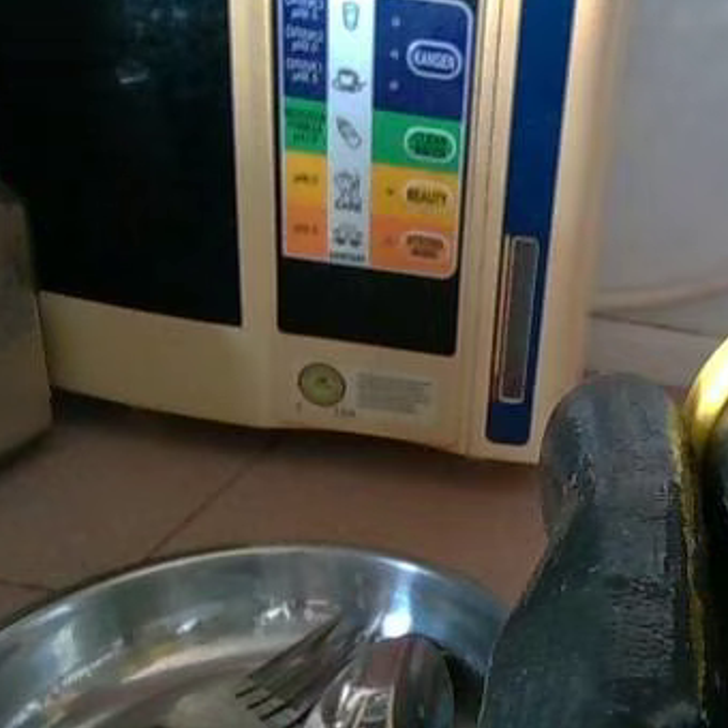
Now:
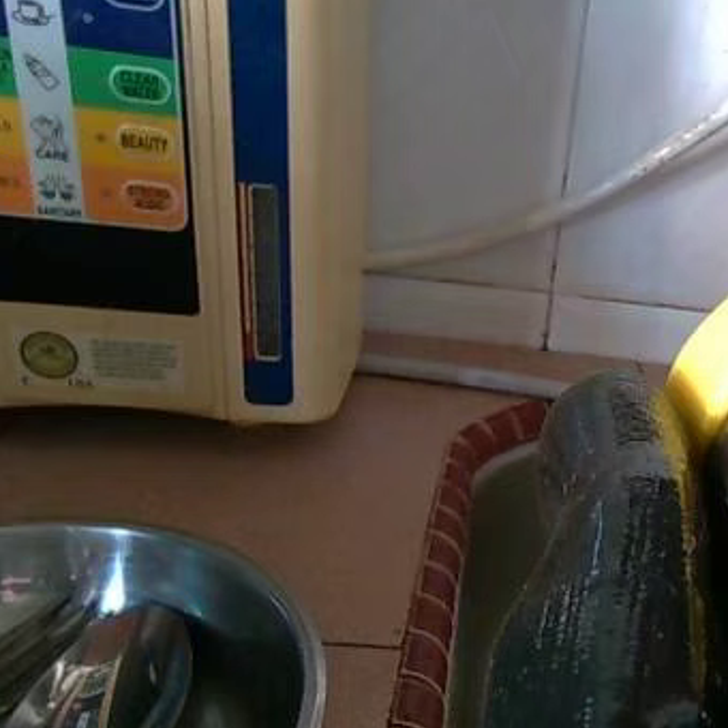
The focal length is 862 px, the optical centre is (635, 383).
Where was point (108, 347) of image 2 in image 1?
[372, 381]
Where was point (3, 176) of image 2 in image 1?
[305, 224]
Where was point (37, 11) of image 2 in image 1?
[353, 80]
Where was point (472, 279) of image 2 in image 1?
[683, 326]
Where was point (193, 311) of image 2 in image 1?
[450, 352]
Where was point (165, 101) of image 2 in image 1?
[450, 160]
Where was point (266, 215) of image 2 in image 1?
[526, 265]
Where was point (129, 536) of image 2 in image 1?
[402, 568]
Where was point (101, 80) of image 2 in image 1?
[398, 140]
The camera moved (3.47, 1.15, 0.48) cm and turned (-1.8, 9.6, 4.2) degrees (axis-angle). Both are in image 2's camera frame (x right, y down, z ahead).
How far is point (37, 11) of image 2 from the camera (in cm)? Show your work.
Match in image 1: (353, 80)
Lens distortion: small
Without the rotation = (353, 80) rotated by (1.8, -9.6, -4.2) degrees = (152, 54)
Shift in x = 152 − 37 = 115 px
Pixels from centre = 152 − 635 = -483 px
Depth = (focal length × move right − pixels from centre × move ahead) / shift = (862 × 3.47 − (-483) × 0.48) / 115 = (2991.14 − (-231.84)) / 115 = 3222.98 / 115 = 28.0 cm
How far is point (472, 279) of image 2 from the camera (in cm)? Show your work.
Match in image 1: (683, 326)
Lens distortion: small
Without the rotation = (683, 326) rotated by (1.8, -9.6, -4.2) degrees = (533, 300)
Shift in x = 533 − 472 = 61 px
Pixels from centre = 533 − 635 = -102 px
Depth = (focal length × move right − pixels from centre × move ahead) / shift = (862 × 3.47 − (-102) × 0.48) / 61 = (2991.14 − (-48.96)) / 61 = 3040.1 / 61 = 49.8 cm
